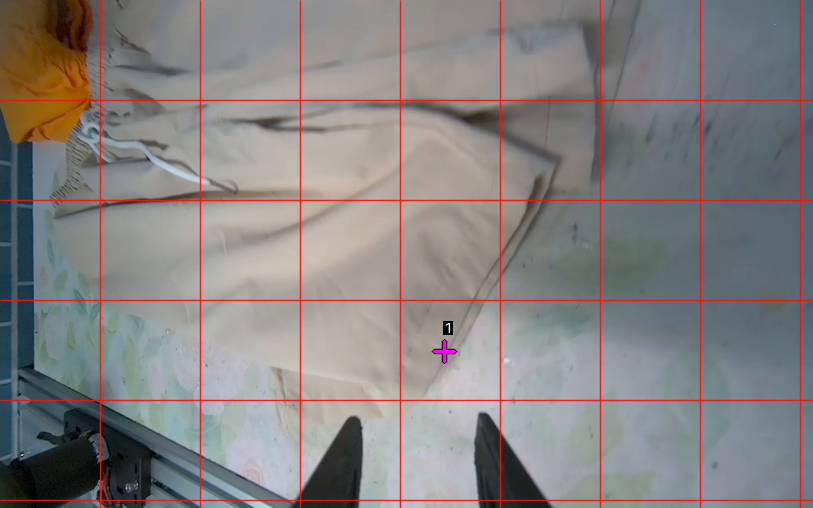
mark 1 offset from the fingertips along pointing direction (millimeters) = 83
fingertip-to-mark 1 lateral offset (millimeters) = right 22
